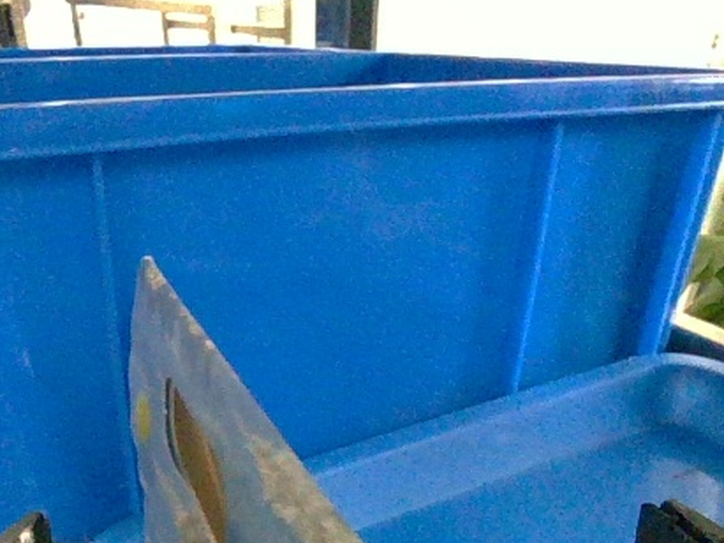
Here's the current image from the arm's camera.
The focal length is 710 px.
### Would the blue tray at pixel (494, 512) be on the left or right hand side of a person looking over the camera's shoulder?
Right

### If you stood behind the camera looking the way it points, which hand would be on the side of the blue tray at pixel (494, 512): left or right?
Right

